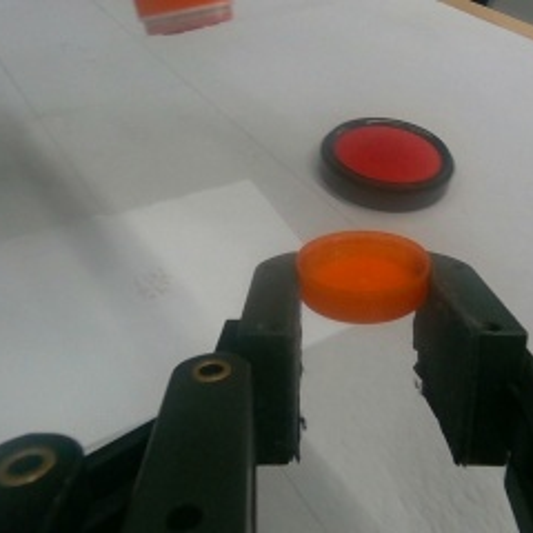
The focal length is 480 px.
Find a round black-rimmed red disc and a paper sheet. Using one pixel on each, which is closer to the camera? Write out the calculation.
Round black-rimmed red disc: pixel (387, 161), depth: about 24.3 cm
Paper sheet: pixel (56, 318), depth: about 17.5 cm
Depths: 17.5 < 24.3
Answer: paper sheet
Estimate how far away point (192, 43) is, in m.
0.355
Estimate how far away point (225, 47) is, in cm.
35.4
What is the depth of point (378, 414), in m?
0.158
